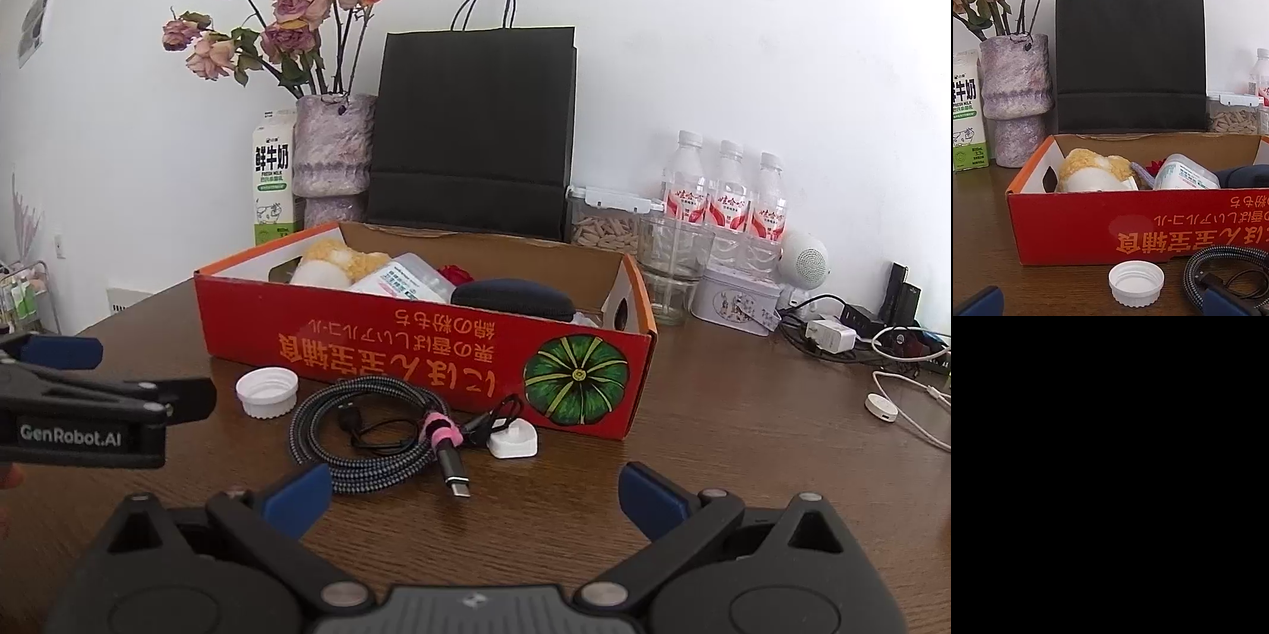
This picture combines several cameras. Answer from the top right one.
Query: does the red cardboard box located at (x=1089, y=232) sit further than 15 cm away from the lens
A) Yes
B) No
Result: A
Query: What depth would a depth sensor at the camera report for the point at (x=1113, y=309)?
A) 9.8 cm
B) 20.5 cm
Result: B
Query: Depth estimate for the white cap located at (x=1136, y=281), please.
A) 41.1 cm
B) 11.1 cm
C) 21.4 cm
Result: C
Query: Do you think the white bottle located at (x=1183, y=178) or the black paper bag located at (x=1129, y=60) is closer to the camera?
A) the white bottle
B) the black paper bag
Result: A
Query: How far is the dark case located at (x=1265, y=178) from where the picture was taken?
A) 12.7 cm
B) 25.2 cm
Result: B
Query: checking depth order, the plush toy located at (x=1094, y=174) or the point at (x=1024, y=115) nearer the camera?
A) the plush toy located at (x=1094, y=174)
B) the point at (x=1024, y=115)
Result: A
